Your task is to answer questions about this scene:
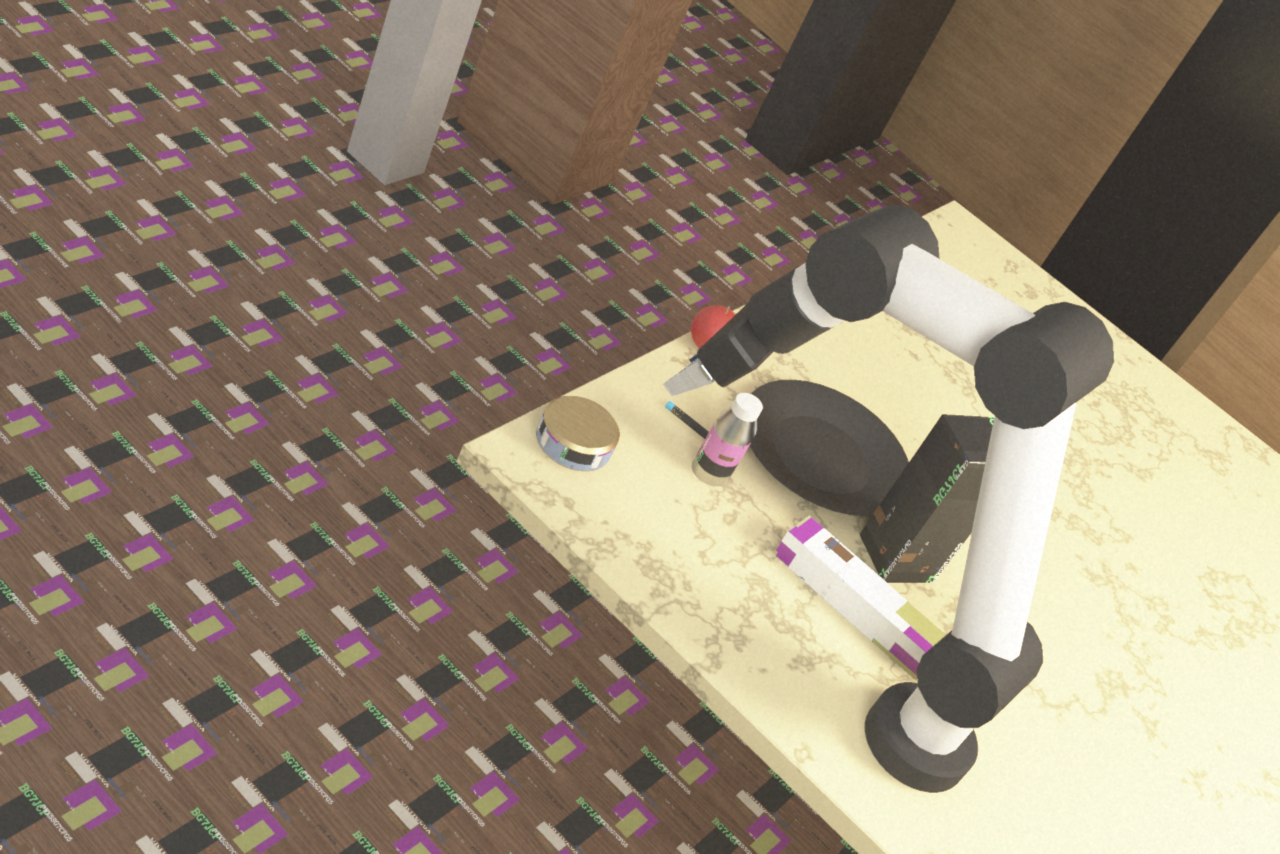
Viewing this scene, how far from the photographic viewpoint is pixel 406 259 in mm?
3120

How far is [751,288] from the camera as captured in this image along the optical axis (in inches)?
137.45

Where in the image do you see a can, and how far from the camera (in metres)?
(577, 433), 1.624 metres

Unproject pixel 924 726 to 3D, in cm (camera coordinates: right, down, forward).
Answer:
(26.9, 28.4, 147.3)

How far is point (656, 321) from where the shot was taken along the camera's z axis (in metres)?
3.276

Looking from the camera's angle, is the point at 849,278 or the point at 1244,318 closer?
the point at 849,278

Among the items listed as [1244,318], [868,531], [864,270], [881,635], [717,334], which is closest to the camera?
[864,270]

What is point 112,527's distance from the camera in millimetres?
2398

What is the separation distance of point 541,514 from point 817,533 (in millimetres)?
297

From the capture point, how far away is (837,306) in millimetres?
1364

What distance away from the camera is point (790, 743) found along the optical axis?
1477 mm

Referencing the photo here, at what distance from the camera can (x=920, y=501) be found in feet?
5.350

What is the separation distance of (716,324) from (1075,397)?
0.624m

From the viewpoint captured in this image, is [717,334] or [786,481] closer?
[717,334]

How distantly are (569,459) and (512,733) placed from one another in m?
0.902

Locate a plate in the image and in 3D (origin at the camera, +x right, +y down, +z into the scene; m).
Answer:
[826,446], at (0.217, 0.023, 1.812)

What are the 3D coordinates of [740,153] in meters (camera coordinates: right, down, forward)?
(0.252, -0.685, 3.896)

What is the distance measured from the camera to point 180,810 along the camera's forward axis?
2.110 m

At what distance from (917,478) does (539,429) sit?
401 mm
